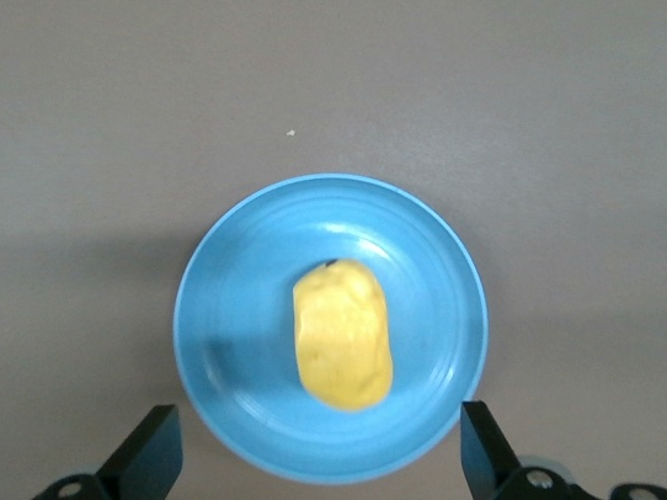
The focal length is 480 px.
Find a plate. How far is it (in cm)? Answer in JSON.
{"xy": [304, 222], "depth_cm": 30.7}
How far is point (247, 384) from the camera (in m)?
0.310
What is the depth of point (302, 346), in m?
0.273
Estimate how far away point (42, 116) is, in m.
0.309
